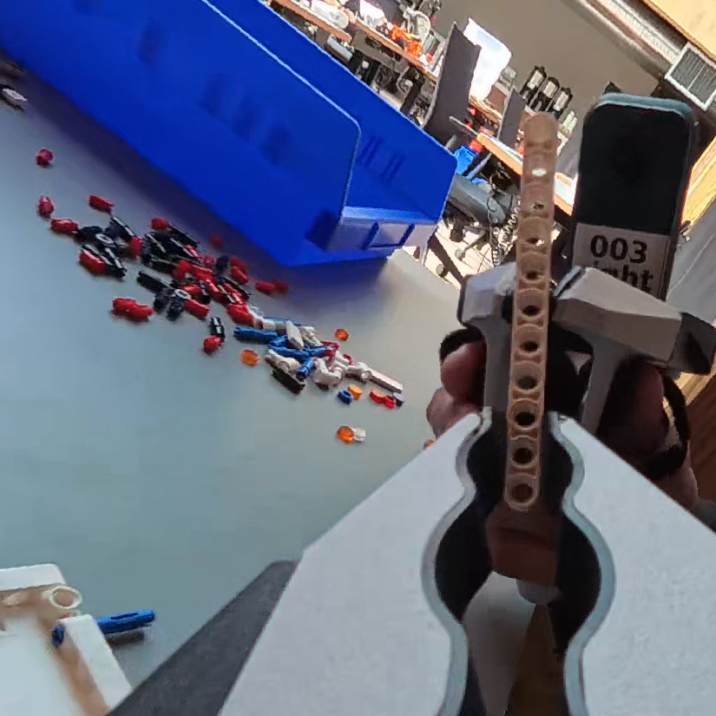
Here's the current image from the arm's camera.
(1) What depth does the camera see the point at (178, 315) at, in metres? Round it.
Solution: It's about 0.37 m away.
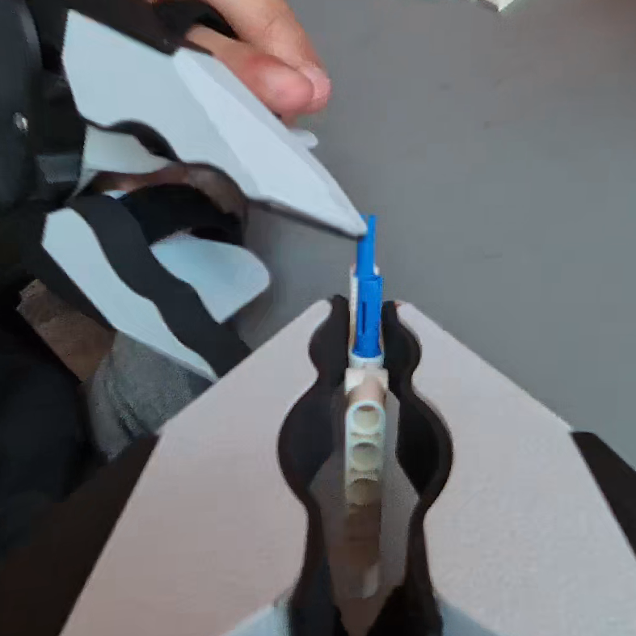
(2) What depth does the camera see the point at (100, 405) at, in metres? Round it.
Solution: It's about 0.37 m away.
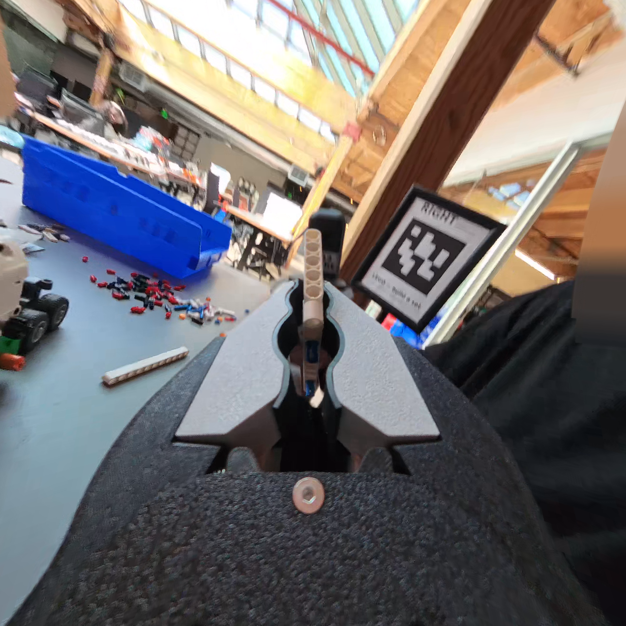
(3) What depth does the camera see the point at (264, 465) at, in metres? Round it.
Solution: It's about 0.21 m away.
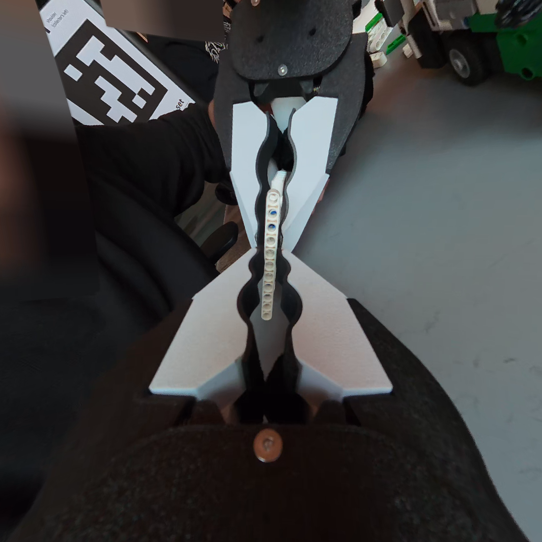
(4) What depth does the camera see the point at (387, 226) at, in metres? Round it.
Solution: It's about 0.15 m away.
